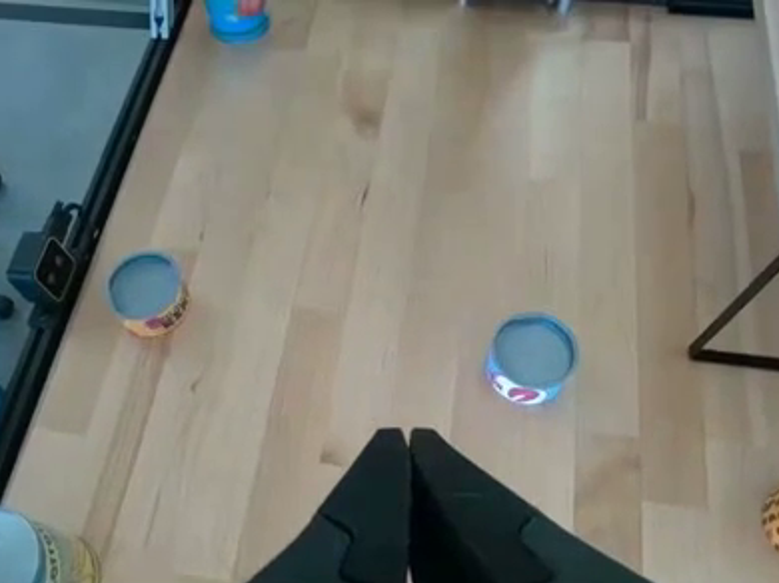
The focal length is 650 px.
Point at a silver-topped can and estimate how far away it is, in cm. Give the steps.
Location: (530, 362)
Edges: (505, 398), (556, 317)
Span in the image = √((556 − 505)² + (398 − 317)²) = 96 px
Real span ≈ 7.5 cm
Depth = focal length × real span / span in the image = 650 × 7.5 / 96 = 50.8 cm
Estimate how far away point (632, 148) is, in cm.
60.1
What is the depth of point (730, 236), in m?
0.556
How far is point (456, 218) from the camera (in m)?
0.578
